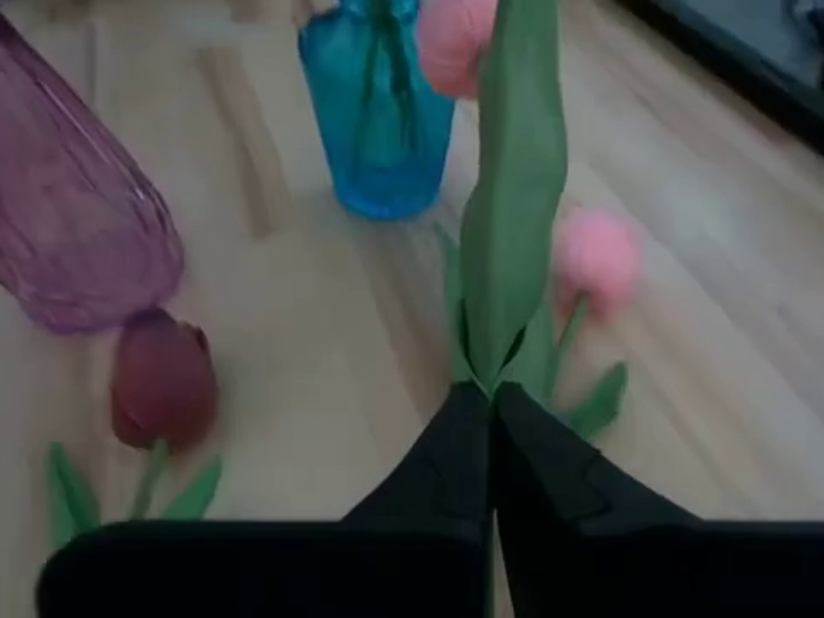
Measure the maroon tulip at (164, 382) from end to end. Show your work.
Actual size ≈ 4.4 cm
Endpoints: (164, 309), (164, 438)
Size in pixels = 438 - 309 = 129 px
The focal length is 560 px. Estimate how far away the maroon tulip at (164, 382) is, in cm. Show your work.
Depth = focal length * actual size / size in pixels = 560 * 4.4 / 129 = 19.1 cm
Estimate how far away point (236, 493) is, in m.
0.181
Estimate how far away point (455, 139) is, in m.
0.316
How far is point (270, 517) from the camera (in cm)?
18.3
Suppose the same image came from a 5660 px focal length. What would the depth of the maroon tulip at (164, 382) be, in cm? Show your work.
Depth = focal length * actual size / size in pixels = 5660 * 4.4 / 129 = 193.1 cm
